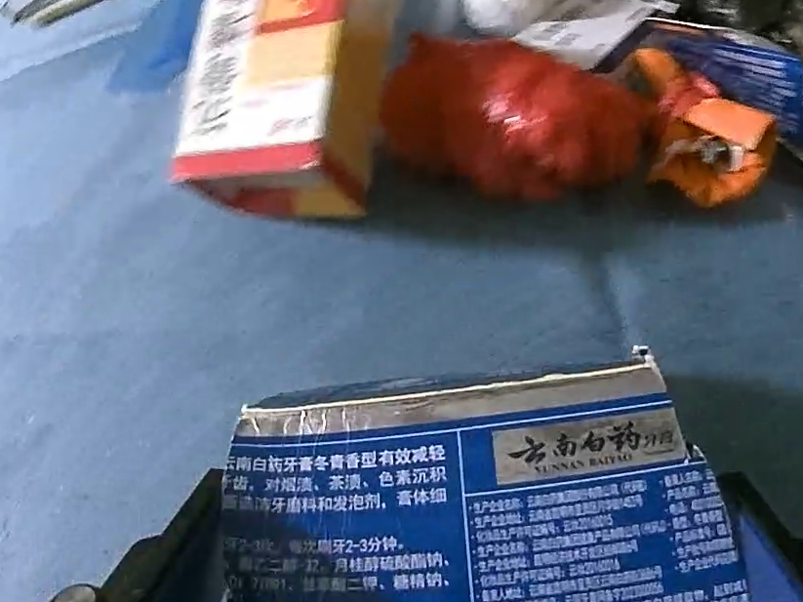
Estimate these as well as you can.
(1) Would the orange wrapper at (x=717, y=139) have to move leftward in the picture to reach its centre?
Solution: Yes.
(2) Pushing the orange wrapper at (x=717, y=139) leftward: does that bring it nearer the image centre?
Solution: Yes.
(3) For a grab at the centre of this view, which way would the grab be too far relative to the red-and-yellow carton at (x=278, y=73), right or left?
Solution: Right.
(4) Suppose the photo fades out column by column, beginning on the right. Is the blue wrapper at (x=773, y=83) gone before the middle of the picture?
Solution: Yes.
